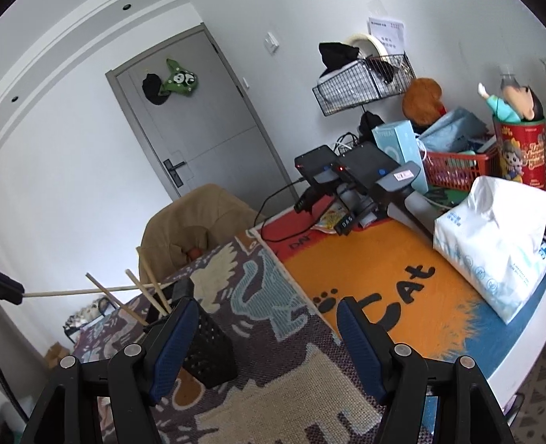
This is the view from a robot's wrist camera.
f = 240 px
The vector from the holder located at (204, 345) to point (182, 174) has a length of 66.3 inches.
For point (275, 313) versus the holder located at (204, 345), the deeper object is point (275, 313).
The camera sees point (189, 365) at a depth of 9.1 inches.
